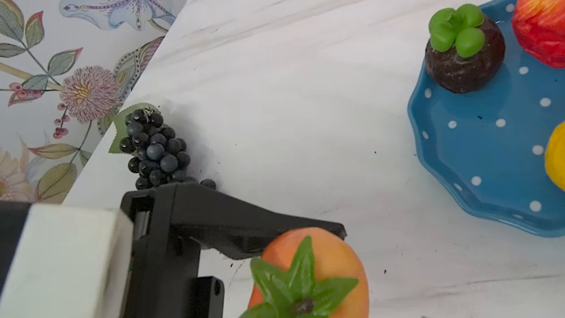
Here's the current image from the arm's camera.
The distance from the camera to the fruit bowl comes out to 30.7 centimeters.
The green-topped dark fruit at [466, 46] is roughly 6.4 centimeters across.
